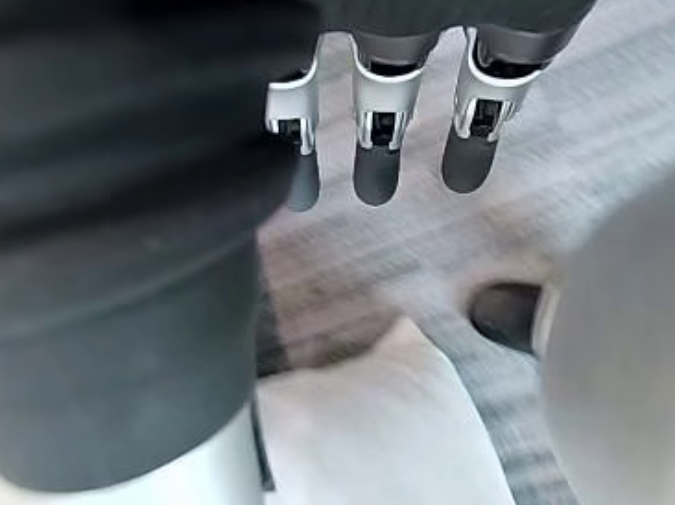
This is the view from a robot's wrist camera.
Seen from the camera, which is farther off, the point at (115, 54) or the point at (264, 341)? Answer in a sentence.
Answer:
I'd go with the point at (264, 341).
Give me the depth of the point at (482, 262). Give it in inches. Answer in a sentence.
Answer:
I'd estimate 21.7 inches.
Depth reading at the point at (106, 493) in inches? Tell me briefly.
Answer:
About 2.4 inches from the camera.
